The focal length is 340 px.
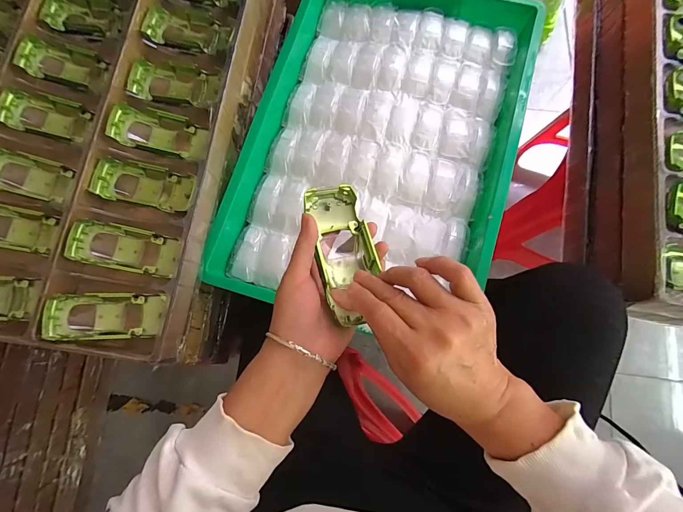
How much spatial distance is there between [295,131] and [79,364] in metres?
0.801

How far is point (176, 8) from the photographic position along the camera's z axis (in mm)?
491

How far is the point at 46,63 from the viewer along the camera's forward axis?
0.484 m

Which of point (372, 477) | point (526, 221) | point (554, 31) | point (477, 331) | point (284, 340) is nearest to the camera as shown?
point (477, 331)

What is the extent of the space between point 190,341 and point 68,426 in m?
0.671

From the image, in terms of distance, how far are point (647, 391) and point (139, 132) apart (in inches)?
51.80

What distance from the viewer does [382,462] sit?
0.406m

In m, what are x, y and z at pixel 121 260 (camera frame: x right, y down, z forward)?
(-0.279, 0.005, 0.434)

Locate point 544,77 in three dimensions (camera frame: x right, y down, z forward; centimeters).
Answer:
(68.6, -60.4, 115.5)

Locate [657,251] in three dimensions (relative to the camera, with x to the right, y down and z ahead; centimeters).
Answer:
(37.7, -0.5, 40.7)

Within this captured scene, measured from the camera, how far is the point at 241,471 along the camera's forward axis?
0.850ft

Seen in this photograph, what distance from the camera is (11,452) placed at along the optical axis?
2.317 feet

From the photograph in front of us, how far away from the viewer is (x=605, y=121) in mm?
528

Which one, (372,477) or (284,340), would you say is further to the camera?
(372,477)

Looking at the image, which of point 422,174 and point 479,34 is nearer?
point 422,174

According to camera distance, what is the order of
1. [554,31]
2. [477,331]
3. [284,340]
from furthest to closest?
[554,31]
[284,340]
[477,331]

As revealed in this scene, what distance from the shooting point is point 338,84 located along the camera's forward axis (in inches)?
21.60

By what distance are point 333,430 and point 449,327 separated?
26.6cm

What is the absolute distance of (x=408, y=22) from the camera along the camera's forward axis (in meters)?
0.557

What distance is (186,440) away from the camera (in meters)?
0.268

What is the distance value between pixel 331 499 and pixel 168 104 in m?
0.547

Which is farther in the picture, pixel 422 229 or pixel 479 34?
pixel 479 34

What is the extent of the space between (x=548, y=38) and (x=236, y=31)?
112.1 cm
